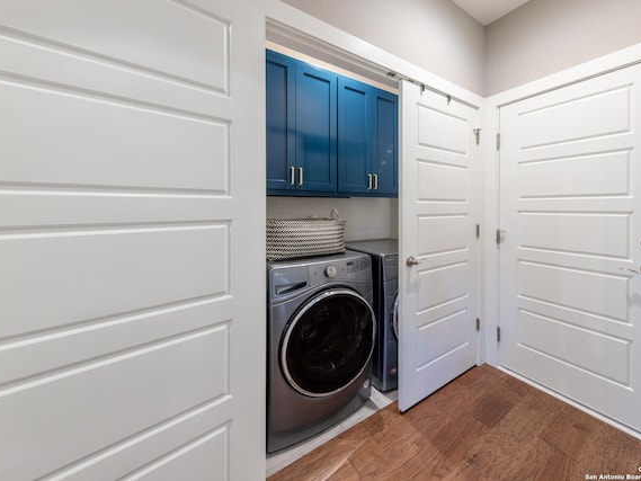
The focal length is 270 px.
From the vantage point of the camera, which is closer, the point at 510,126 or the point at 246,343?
the point at 246,343

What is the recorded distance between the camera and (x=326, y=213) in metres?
2.34

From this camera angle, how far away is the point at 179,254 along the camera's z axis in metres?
0.97

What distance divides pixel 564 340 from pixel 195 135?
2.44m

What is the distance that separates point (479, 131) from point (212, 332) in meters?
2.25

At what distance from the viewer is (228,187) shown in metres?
1.06

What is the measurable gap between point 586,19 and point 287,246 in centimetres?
224

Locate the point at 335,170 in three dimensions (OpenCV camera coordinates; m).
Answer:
(0.11, -0.49, 1.93)

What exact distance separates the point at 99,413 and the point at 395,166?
2300mm

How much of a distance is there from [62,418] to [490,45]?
316cm

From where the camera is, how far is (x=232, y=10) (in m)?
1.05

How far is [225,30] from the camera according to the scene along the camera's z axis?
1039 mm

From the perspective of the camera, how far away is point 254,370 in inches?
45.5

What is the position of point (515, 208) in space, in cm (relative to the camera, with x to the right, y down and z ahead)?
(144, -23, 197)

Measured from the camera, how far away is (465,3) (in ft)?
6.25

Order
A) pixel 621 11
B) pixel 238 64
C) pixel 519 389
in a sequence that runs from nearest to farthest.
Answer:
pixel 238 64
pixel 621 11
pixel 519 389

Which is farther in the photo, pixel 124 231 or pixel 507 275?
pixel 507 275

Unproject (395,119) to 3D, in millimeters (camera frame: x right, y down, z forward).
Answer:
(645, -1020, 2300)

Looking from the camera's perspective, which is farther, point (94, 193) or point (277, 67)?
point (277, 67)

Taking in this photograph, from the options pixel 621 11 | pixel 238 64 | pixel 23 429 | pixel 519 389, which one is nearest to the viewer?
pixel 23 429

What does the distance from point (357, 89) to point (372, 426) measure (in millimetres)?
2245

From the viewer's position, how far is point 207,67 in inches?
39.5

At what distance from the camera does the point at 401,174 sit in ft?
5.34
